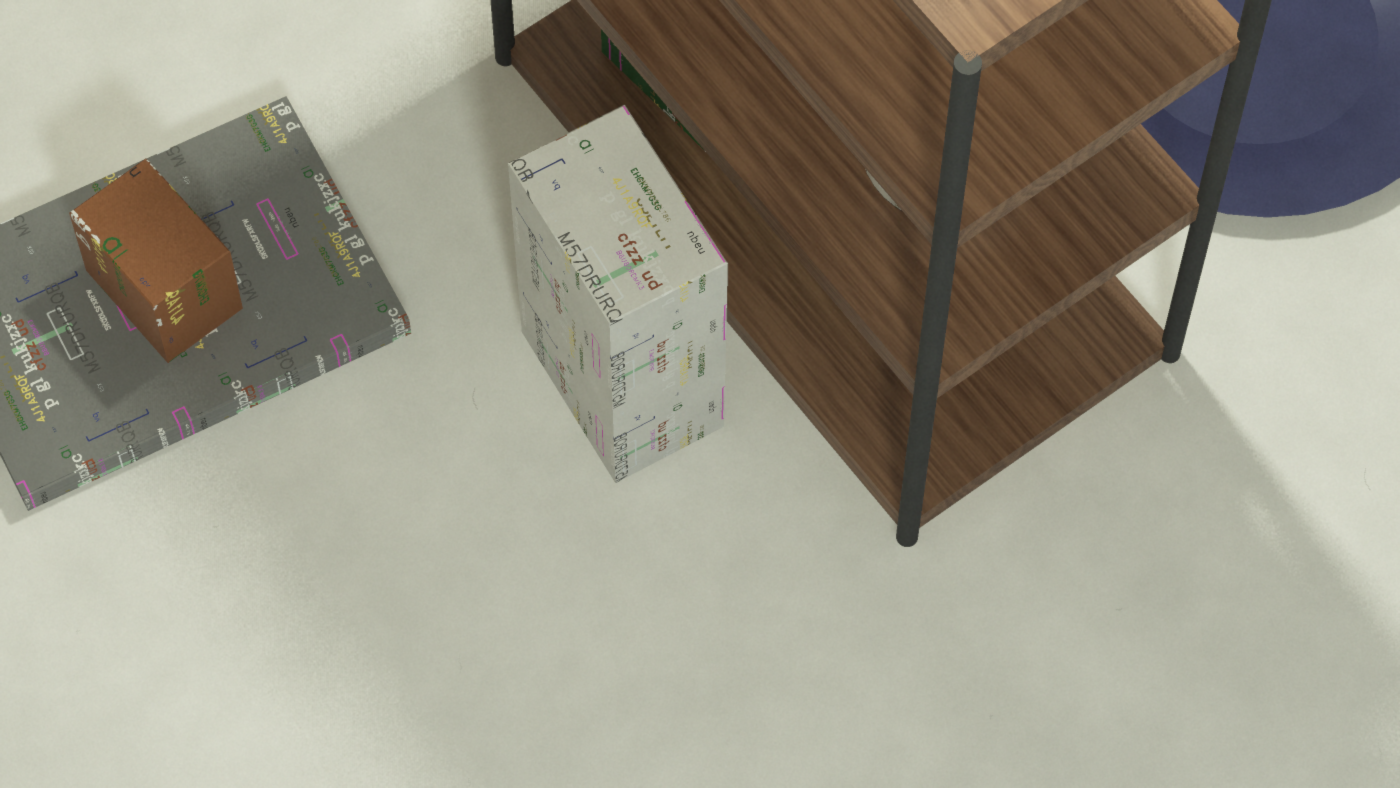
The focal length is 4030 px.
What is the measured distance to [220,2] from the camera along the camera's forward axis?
212.3 centimetres

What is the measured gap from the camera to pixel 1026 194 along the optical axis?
172.6 centimetres

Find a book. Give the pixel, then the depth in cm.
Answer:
(112, 376), 201.1 cm

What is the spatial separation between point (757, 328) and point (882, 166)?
314mm

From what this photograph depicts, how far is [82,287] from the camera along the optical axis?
2.032 metres

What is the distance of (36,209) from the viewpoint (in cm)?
205.1

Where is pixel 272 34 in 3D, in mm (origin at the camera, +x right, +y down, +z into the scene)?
(-224, -189, 2115)

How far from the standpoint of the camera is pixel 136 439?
1996 millimetres

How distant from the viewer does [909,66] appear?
174.3 cm

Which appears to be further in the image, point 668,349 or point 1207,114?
point 1207,114

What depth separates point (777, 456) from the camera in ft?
6.603

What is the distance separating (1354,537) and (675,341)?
0.362 meters

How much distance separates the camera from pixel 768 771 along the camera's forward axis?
1.942m

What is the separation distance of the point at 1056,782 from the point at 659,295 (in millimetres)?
314

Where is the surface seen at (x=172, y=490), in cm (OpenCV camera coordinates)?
(-26.2, 4.8, 200.3)

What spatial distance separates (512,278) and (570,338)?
125 millimetres

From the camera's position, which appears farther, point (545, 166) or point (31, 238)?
point (31, 238)

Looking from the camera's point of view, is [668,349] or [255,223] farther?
[255,223]
